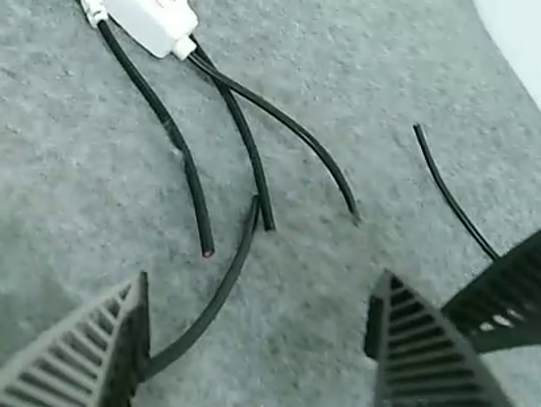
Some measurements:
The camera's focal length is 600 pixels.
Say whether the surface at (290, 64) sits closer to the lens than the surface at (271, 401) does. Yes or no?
No.
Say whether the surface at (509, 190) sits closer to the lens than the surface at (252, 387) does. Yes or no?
No.
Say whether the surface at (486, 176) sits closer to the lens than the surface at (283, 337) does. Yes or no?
No.
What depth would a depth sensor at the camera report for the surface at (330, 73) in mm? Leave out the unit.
321
